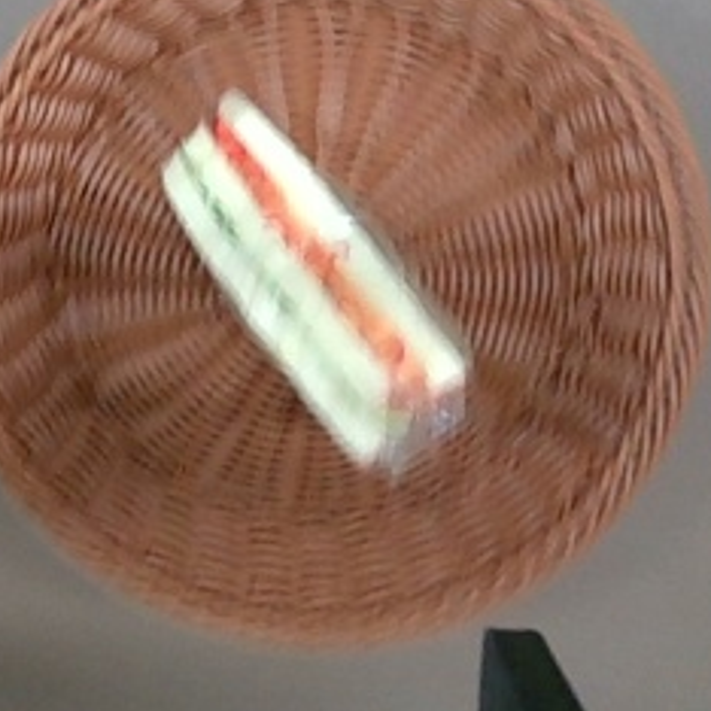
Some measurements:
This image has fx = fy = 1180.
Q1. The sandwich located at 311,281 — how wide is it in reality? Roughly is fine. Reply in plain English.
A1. Somewhere near 2 inches.

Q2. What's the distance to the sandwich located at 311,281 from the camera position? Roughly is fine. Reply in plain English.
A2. The depth is 16 inches.

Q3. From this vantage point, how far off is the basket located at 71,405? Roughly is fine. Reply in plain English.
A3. Maybe 19 inches.

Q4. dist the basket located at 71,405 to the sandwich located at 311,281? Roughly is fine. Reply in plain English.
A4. ~6 inches

